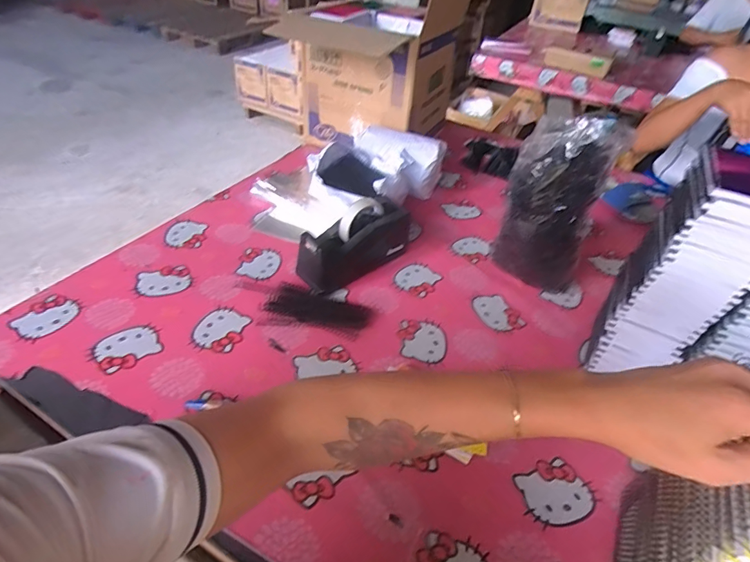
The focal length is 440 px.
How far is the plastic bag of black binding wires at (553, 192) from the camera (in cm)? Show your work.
Endpoints: (595, 115), (521, 281)
Actual size ≈ 29.1 cm
Apparent size = sqrt((595 - 521)^2 + (281 - 115)^2) = 182 px
Distance from the camera = focal length * actual size / apparent size = 440 * 29.1 / 182 = 70.4 cm
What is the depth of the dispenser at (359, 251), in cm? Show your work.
Endpoints: (297, 276), (408, 211)
Actual size ≈ 21.6 cm
Apparent size = sqrt((408 - 297)^2 + (276 - 211)^2) = 129 px
Distance from the camera = focal length * actual size / apparent size = 440 * 21.6 / 129 = 73.7 cm
